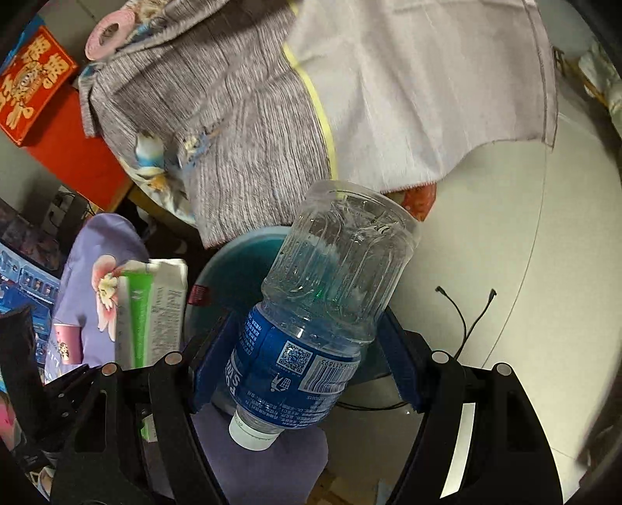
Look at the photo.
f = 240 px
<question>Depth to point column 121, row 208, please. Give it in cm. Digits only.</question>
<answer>47.5</answer>
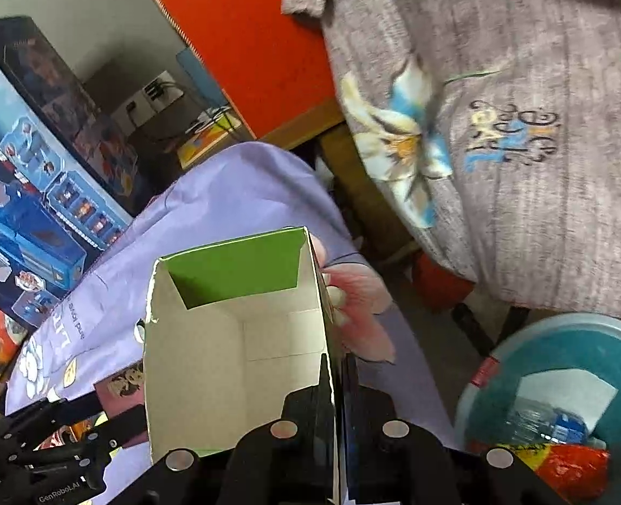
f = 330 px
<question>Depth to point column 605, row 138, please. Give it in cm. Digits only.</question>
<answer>23.7</answer>
